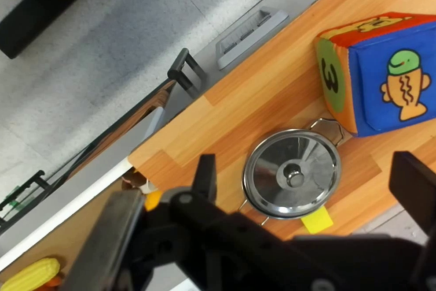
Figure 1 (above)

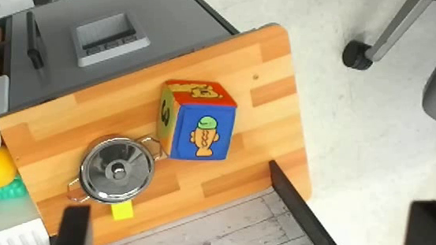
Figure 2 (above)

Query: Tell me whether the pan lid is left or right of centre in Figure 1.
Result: right
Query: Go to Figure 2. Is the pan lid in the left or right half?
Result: left
